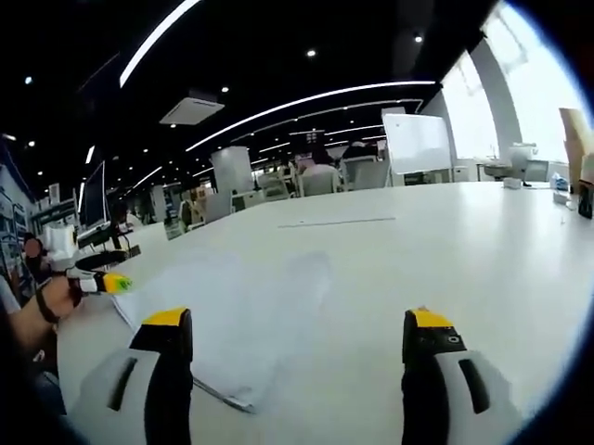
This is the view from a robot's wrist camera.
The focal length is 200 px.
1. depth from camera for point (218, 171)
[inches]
212.0 in
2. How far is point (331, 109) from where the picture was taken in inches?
181.3 in
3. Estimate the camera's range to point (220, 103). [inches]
109.1 in
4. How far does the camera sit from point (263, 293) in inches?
8.5 in
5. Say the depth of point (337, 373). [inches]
3.9 in
